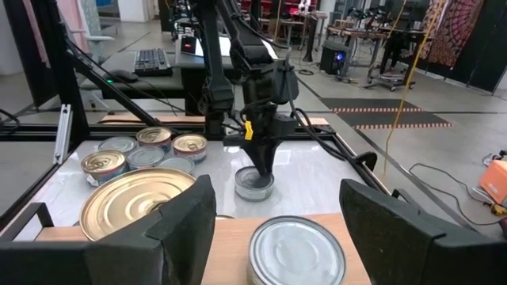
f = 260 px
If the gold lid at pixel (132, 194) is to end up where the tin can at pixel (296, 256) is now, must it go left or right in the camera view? right
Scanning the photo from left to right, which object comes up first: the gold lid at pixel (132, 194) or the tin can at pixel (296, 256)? the gold lid
